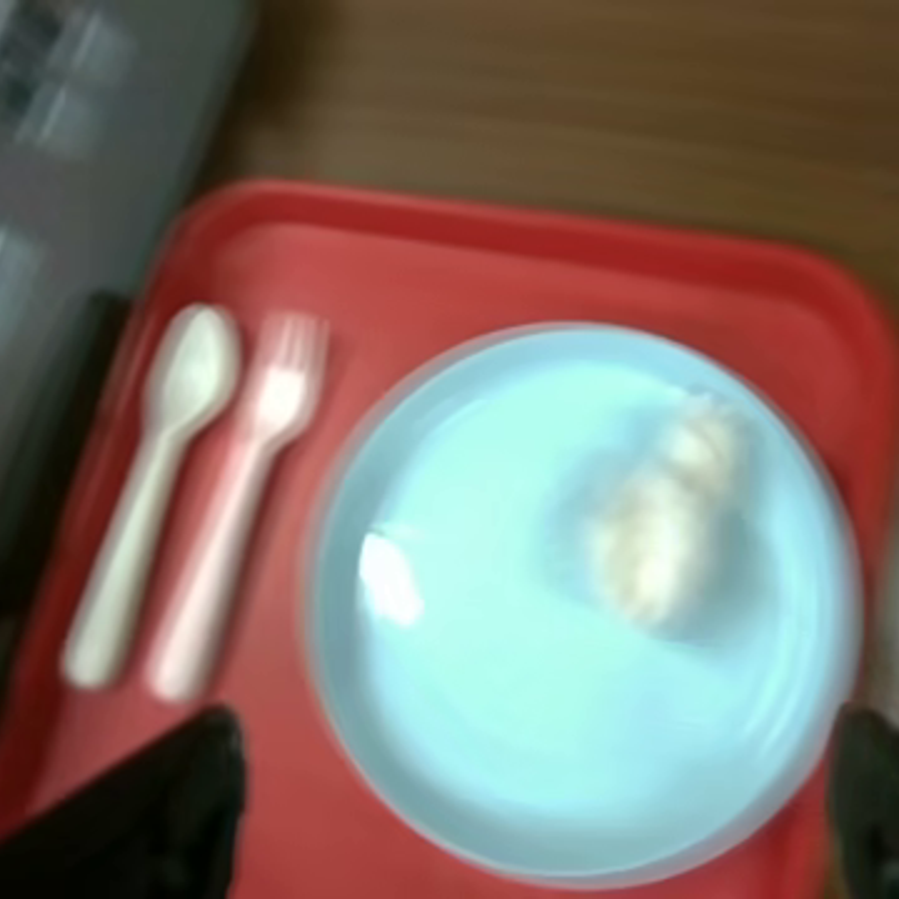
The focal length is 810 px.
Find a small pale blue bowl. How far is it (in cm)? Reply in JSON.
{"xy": [580, 745], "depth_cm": 27.7}
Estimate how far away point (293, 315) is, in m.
0.335
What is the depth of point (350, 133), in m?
0.359
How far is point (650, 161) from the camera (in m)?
0.326
